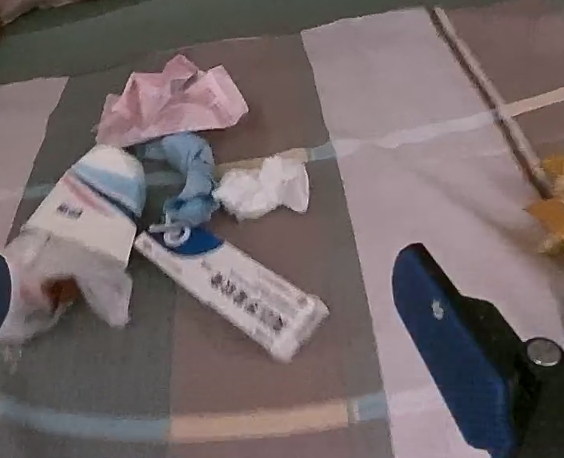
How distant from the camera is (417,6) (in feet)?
1.66

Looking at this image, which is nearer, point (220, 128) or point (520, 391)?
point (520, 391)

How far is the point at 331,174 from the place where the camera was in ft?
1.23

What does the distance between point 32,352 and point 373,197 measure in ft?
0.87

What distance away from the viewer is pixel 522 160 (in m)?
0.35

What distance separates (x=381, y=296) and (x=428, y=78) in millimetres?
228

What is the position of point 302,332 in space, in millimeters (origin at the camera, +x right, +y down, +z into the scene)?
(13, 61, 285)

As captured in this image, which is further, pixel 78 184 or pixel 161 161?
pixel 161 161

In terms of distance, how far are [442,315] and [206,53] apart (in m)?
0.47

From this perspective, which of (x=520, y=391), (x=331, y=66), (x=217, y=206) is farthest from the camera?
(x=331, y=66)

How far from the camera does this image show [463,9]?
0.49 metres

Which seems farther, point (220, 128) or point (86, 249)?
point (220, 128)

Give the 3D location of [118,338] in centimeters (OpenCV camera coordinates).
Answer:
(-10.4, 7.6, 30.8)

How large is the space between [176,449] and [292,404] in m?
0.07

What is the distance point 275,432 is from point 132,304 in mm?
132

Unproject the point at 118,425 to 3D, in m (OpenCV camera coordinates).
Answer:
(-0.091, 0.123, 0.270)

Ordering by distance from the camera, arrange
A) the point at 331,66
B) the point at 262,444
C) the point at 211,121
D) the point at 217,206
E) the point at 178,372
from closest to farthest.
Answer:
1. the point at 262,444
2. the point at 178,372
3. the point at 217,206
4. the point at 211,121
5. the point at 331,66

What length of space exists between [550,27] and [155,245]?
1.444ft

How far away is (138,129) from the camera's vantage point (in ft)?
1.24

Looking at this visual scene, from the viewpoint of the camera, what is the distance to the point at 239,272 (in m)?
0.30

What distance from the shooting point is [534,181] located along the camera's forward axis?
1.117ft

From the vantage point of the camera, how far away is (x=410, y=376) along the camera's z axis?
273mm

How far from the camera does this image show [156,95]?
36.5 centimetres
